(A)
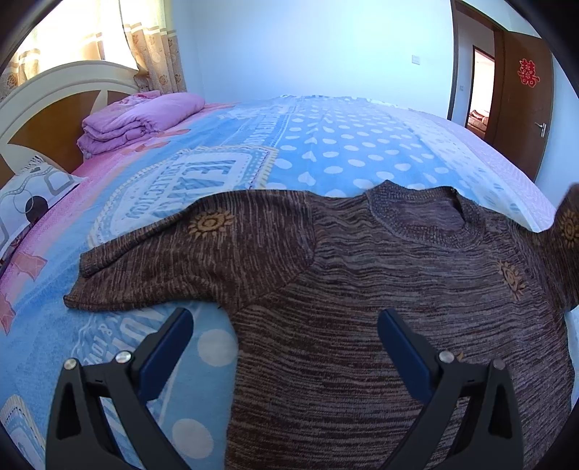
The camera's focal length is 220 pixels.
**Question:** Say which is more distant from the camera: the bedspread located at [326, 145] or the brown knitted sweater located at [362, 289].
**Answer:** the bedspread

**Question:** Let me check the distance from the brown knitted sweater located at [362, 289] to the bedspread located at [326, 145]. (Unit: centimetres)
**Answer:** roughly 33.9cm

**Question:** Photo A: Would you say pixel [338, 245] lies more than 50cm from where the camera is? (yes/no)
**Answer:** no

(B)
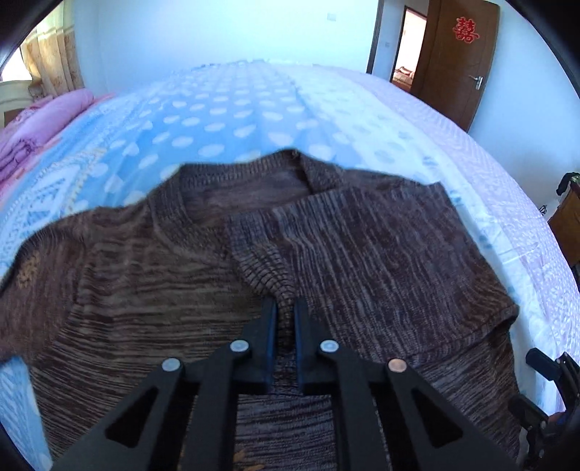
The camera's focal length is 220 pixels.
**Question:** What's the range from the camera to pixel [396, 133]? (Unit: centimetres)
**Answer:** roughly 30.7cm

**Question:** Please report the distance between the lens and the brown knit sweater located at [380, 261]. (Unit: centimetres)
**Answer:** roughly 14.5cm

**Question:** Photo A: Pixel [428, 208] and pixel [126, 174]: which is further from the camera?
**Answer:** pixel [126, 174]

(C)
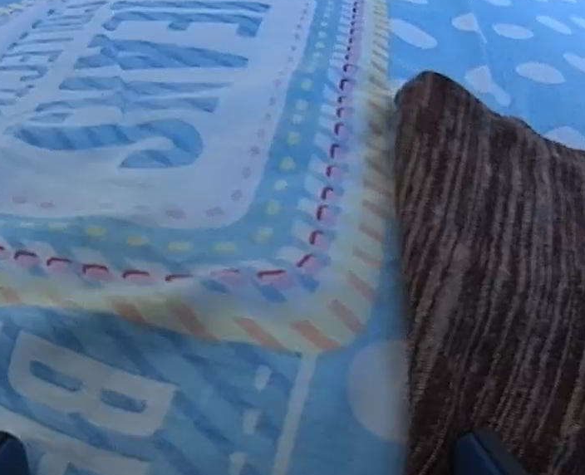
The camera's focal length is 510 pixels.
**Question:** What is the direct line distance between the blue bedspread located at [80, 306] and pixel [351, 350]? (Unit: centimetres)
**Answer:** roughly 7.3cm

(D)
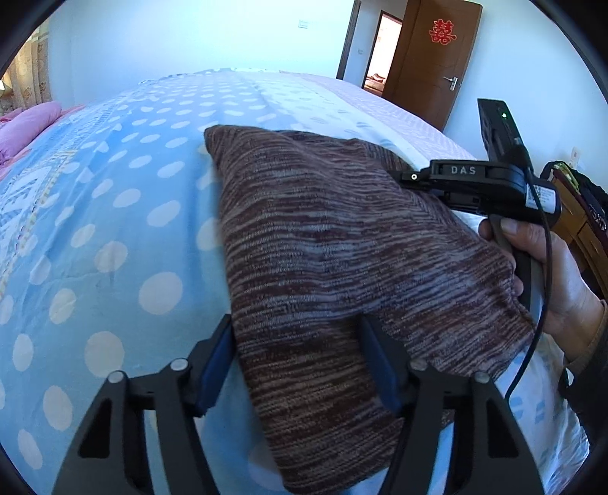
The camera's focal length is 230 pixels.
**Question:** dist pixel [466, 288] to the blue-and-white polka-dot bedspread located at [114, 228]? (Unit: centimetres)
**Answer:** roughly 26.1cm

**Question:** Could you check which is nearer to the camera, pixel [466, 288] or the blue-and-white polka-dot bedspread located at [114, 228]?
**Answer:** pixel [466, 288]

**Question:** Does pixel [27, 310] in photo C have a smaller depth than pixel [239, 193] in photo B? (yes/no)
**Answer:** yes

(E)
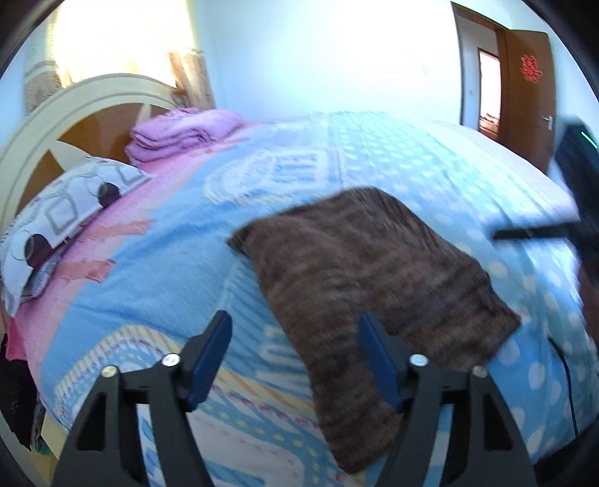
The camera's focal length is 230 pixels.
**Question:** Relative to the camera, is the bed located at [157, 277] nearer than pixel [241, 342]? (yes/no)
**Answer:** no

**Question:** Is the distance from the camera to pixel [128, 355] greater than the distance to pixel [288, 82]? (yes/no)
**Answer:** no

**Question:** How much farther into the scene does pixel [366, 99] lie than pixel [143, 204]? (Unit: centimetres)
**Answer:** roughly 130.6cm

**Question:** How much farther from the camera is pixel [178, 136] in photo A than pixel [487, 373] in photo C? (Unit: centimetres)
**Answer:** 43.8cm

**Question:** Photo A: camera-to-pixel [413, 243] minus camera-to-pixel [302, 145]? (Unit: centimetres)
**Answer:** roughly -19.9cm

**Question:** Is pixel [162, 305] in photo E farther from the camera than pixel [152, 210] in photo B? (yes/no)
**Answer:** yes

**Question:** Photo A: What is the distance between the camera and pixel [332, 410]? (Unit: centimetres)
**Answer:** roughly 11.0cm

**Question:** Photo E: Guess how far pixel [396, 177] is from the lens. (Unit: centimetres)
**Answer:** roughly 40.2cm

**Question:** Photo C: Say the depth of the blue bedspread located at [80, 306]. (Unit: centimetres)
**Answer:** roughly 12.8cm

